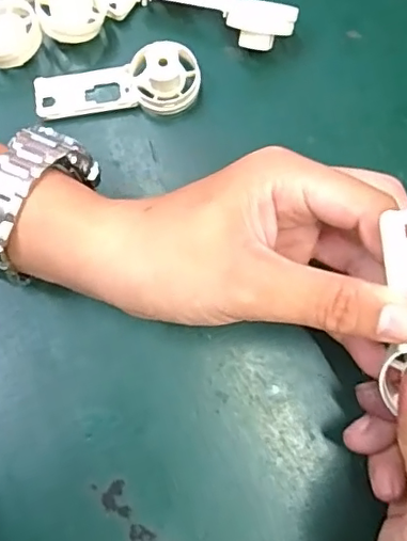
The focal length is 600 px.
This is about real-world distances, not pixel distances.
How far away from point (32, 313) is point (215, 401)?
0.104 metres

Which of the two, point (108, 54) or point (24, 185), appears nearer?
point (24, 185)

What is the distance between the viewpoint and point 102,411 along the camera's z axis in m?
0.310

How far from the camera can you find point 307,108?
345 mm

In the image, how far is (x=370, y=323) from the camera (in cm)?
23.2

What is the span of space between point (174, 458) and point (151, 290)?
0.103 meters

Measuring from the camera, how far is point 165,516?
0.981 feet

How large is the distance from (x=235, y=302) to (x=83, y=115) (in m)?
0.165

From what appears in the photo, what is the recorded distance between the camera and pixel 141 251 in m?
0.240

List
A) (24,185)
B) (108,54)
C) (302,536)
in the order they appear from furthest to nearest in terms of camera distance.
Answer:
(108,54) > (302,536) > (24,185)

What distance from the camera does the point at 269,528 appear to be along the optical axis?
298mm

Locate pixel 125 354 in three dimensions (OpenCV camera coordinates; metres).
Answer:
(-0.040, 0.042, 0.317)

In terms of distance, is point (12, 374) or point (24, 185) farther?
point (12, 374)

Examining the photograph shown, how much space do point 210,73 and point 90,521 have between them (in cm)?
24.5

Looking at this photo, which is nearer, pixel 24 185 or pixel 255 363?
pixel 24 185

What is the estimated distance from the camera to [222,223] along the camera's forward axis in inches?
9.34

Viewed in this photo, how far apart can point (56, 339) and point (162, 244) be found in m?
0.109

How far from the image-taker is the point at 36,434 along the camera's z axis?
30.7cm

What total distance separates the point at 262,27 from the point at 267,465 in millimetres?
227

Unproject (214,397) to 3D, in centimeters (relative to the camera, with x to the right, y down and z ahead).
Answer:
(0.5, 6.2, 31.2)

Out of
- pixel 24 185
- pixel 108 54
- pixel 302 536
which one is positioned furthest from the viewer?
pixel 108 54

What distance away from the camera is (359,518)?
30.2 cm

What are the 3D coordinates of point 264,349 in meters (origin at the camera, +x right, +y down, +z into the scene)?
(0.031, 0.039, 0.318)
